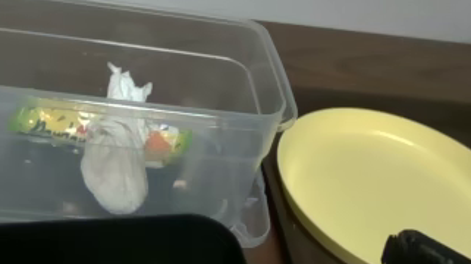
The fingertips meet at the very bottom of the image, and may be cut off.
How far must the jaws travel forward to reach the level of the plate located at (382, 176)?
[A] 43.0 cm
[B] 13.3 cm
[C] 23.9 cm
C
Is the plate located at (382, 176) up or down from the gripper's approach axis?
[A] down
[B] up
A
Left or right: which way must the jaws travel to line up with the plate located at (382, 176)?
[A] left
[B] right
B
